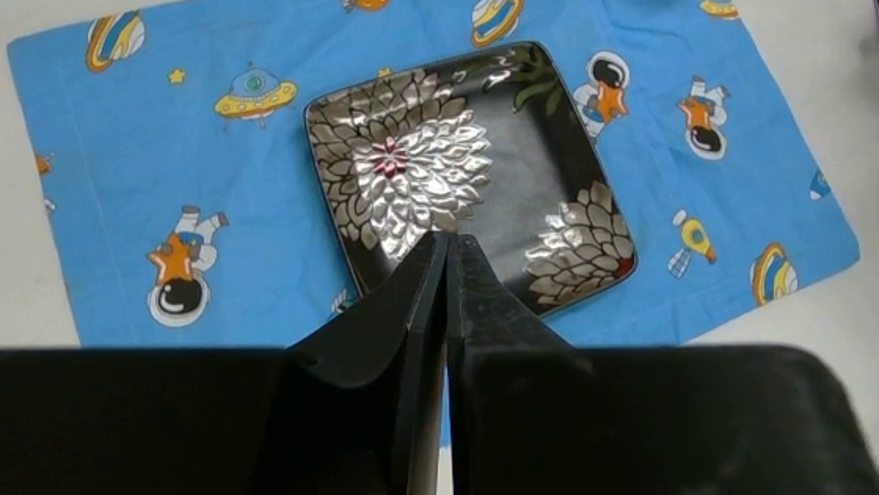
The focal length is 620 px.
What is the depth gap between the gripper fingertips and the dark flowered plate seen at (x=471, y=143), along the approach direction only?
221 mm.
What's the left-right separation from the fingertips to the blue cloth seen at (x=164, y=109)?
Left: 207 mm.
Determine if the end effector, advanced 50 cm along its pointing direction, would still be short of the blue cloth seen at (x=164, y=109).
No.
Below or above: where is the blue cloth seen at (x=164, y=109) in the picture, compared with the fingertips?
Above.
